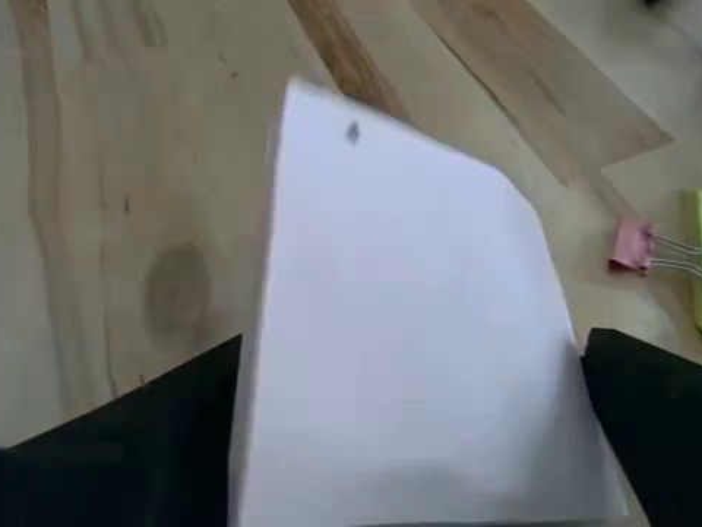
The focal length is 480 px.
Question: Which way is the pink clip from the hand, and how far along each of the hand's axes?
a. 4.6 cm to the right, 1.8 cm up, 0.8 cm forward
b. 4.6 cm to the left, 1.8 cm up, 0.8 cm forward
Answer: a.

